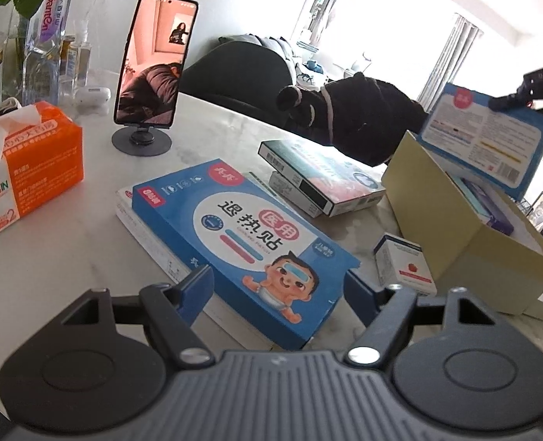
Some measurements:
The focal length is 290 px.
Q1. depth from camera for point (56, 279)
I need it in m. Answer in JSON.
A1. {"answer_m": 0.173}

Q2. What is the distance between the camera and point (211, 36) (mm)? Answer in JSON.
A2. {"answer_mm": 1105}

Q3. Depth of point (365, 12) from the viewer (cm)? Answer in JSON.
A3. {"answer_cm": 340.4}

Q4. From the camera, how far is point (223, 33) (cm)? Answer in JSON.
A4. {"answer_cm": 122.3}

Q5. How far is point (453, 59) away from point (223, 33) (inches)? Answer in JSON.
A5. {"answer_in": 162.3}

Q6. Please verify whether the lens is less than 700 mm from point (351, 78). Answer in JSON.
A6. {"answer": false}

